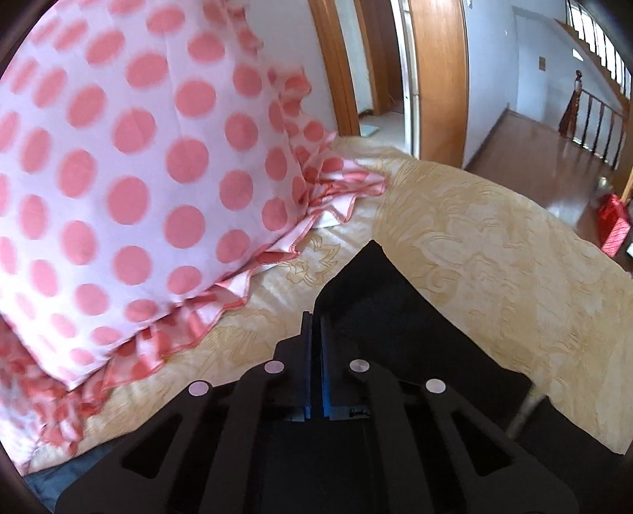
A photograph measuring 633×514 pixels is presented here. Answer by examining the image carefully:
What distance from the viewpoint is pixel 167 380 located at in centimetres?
13.9

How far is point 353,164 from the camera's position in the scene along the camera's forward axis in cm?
23.9

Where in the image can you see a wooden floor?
(534, 158)

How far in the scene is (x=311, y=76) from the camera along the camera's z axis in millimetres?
320

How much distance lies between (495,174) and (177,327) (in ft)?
6.25

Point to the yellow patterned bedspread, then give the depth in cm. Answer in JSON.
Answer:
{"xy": [475, 245], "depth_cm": 15.7}

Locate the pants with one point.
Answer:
(396, 316)

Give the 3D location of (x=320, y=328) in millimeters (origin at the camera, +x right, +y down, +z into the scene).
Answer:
(2, 31, 106)

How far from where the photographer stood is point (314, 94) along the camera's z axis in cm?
34.2

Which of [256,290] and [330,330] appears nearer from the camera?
[330,330]

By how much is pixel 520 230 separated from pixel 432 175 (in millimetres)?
102

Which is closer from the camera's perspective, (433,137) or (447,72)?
(447,72)

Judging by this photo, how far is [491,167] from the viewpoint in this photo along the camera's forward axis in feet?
4.47

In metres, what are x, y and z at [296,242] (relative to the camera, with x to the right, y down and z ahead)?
(-0.015, -0.012, 0.192)

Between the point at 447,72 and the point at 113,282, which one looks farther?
the point at 447,72

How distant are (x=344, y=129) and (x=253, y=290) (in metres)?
0.39

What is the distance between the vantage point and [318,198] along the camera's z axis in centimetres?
21.1

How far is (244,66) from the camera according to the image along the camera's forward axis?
0.13m

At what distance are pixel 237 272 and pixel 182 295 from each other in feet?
0.15

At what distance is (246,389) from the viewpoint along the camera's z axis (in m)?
0.07
